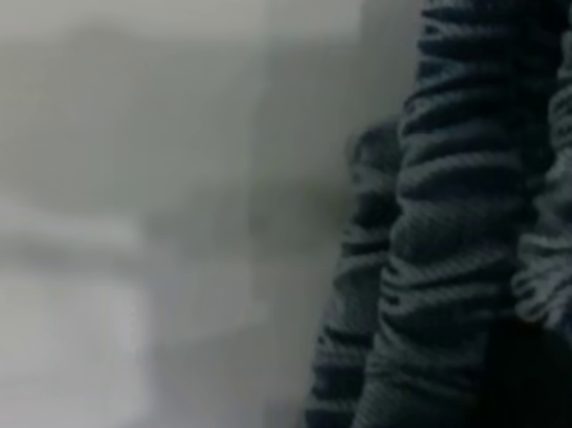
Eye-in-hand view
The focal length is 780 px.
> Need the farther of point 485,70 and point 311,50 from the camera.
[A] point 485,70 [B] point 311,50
B
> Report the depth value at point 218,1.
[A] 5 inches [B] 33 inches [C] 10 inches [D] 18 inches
A
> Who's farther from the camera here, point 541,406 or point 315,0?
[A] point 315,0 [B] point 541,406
A
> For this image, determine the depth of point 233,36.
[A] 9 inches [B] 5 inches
B
